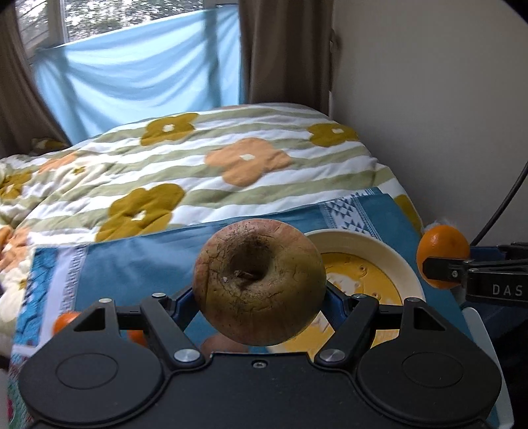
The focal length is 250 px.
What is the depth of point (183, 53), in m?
1.123
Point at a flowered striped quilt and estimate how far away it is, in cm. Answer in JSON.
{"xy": [198, 165], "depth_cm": 81.2}
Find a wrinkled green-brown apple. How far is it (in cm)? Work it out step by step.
Pixel: (259, 282)
Opposite edges: (193, 276), (325, 288)
Apparent size = sqrt((325 - 193)^2 + (288 - 276)^2) = 133 px
Physical size ≈ 6.4 cm
Distance = focal length * physical size / apparent size = 250 * 6.4 / 133 = 12.0 cm
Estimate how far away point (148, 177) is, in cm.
77.9
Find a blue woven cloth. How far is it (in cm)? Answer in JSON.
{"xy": [139, 264], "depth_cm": 31.9}
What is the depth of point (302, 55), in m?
1.146
